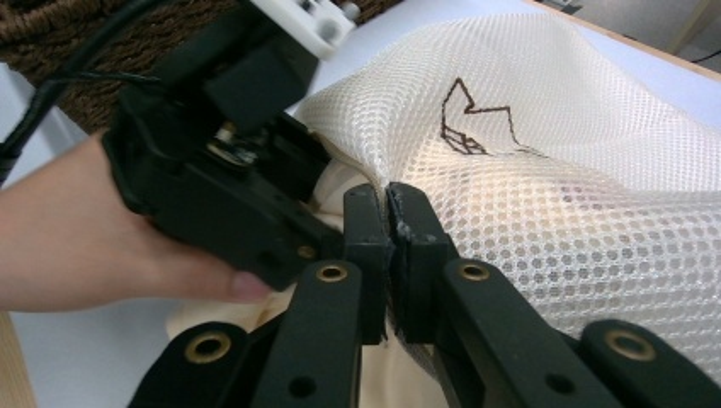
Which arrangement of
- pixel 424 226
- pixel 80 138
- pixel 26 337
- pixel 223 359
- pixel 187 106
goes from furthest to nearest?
pixel 80 138 > pixel 26 337 > pixel 187 106 > pixel 424 226 > pixel 223 359

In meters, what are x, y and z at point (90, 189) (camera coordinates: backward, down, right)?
(-0.141, -0.005, -0.104)

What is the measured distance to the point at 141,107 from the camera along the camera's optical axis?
11.9 cm

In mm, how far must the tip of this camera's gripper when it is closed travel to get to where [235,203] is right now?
53

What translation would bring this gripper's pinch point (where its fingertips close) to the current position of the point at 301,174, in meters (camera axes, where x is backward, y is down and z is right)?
(-0.058, -0.020, -0.036)

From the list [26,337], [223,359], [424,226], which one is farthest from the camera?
[26,337]

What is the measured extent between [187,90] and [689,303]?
157mm

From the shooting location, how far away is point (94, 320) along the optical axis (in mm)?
236

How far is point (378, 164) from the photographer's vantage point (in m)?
0.125

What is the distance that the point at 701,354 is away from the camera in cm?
9.3

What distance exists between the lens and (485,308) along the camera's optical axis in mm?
62

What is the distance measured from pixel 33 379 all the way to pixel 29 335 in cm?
3.1

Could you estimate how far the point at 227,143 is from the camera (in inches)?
5.08

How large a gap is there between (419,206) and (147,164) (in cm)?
8.5

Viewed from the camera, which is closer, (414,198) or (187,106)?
(414,198)

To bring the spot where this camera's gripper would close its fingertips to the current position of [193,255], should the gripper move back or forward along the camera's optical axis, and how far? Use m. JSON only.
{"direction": "forward", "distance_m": 0.037}

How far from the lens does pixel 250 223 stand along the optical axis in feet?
0.429

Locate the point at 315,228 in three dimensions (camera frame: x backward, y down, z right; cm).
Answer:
(-13.8, 0.9, -1.6)

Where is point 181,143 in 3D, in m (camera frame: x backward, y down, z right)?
(-0.119, -0.019, -0.058)

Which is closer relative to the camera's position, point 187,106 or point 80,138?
point 187,106

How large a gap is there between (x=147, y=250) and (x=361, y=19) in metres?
0.315

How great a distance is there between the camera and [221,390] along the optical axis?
0.162 feet

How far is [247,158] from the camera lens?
0.438ft

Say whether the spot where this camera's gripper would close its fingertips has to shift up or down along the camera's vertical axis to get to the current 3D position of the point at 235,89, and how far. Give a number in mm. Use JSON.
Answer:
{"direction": "up", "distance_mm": 42}

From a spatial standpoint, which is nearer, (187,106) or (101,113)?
(187,106)

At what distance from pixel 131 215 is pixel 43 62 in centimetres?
16.2

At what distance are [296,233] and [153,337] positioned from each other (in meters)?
0.154
